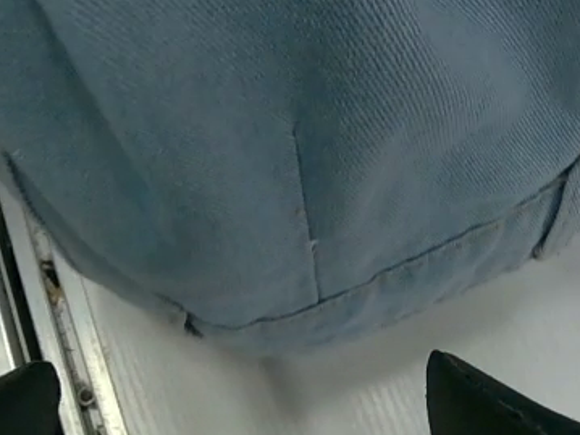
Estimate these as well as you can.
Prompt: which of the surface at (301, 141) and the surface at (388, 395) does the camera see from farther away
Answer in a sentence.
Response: Of the surface at (301, 141) and the surface at (388, 395), the one sitting further away is the surface at (388, 395).

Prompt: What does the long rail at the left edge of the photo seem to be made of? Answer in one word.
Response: Metal

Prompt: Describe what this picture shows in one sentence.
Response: A close-up of a piece of blue fabric with stitched seams over a pale surface, with dark gripper tips at the lower corners and a metal rail on the left.

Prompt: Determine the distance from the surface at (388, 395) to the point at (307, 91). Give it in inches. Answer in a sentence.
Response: Measured point to point, the surface at (388, 395) and the point at (307, 91) are 7.0 inches apart.

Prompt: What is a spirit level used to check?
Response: A spirit level is used to check whether a surface is perfectly horizontal or vertical.

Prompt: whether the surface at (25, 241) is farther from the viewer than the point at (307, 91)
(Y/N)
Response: Y

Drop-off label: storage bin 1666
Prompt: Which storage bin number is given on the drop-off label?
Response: The label gives storage bin number 1666.

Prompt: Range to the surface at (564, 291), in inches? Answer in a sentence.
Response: The surface at (564, 291) is at a depth of 11.4 inches.

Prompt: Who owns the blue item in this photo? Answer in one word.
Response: Unknown

